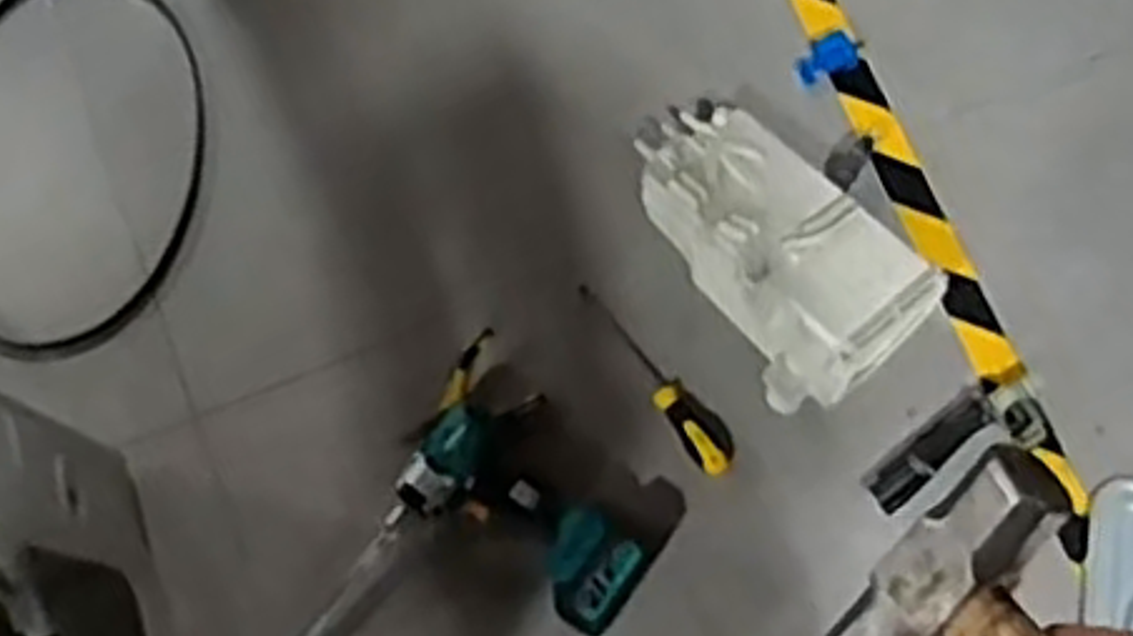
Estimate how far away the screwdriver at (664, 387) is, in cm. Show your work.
Edges: (581, 282), (721, 475)
Physical size across the line of sight ≈ 25.2 cm
Size in pixels = sqrt((721 - 581)^2 + (475 - 282)^2) = 238 px
Focal length ≈ 1430 px
Depth = focal length * physical size / size in pixels = 1430 * 25.2 / 238 = 151.4 cm
